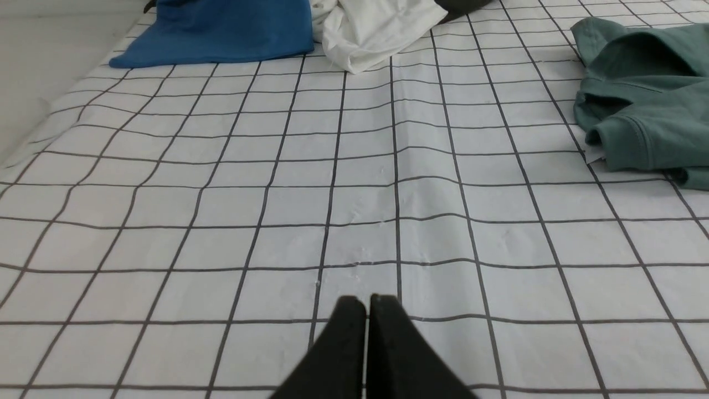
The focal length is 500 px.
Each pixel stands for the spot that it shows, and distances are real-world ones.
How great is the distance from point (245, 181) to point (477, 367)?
217mm

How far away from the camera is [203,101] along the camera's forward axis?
0.480m

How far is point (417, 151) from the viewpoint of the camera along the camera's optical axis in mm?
389

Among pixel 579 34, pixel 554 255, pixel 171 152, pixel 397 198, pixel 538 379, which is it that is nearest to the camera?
pixel 538 379

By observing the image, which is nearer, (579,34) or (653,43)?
(653,43)

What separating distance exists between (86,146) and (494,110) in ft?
1.146

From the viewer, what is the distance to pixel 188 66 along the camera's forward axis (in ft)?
1.784

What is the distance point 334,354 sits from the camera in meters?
0.087

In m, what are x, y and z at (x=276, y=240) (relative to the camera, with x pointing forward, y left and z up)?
(0.325, 0.052, -0.023)

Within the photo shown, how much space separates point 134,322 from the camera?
0.280 m

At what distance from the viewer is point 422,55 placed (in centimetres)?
53.0

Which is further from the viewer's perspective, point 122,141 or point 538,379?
point 122,141

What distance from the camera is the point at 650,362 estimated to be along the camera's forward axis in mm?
244

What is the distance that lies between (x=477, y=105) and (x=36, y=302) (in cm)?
36.4

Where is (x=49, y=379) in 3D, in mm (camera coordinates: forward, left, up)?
(255, 156, -88)

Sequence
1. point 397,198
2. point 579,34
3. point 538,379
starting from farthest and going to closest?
1. point 579,34
2. point 397,198
3. point 538,379

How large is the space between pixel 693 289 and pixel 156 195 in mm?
350

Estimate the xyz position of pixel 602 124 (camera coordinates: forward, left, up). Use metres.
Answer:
(0.344, -0.168, 0.056)

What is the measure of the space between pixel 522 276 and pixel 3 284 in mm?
312

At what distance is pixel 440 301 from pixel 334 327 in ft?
0.623

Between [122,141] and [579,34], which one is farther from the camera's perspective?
[579,34]

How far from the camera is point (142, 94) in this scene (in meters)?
0.497

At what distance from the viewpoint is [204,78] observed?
51.7cm
